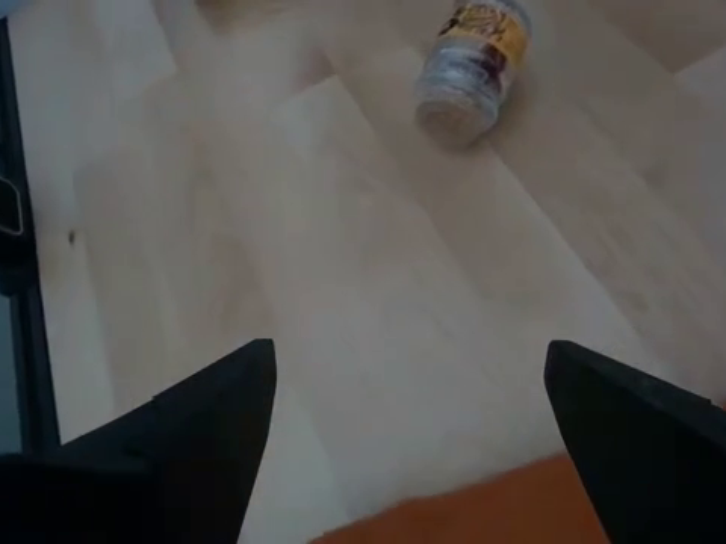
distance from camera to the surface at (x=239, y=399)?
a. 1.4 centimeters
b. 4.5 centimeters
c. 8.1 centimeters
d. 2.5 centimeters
c. 8.1 centimeters
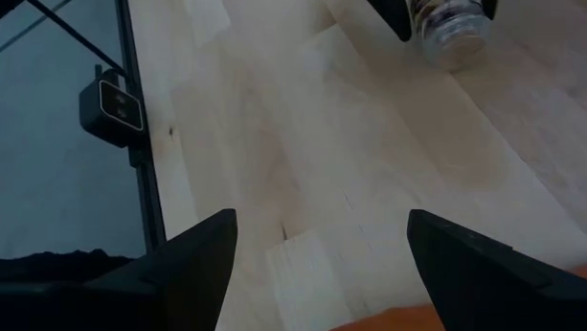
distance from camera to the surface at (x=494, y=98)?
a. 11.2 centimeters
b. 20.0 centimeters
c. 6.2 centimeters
b. 20.0 centimeters
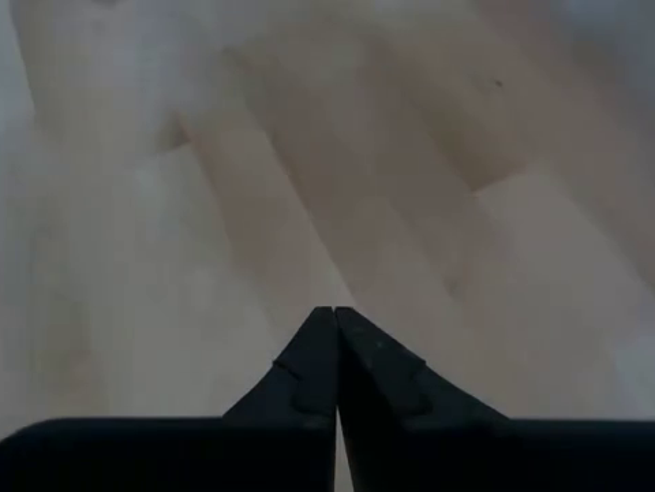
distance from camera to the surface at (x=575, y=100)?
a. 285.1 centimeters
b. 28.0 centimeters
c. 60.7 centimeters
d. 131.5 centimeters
b. 28.0 centimeters
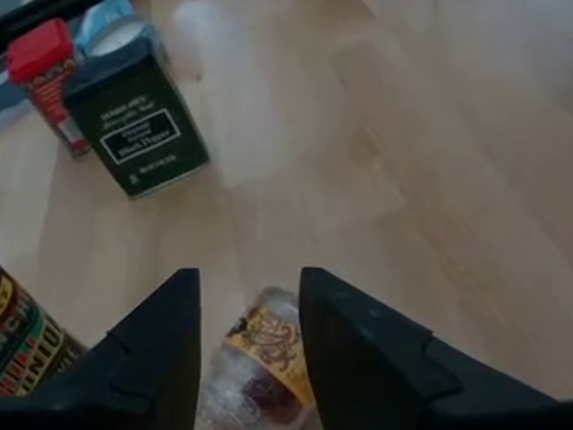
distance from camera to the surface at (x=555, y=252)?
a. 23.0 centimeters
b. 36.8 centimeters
a. 23.0 centimeters
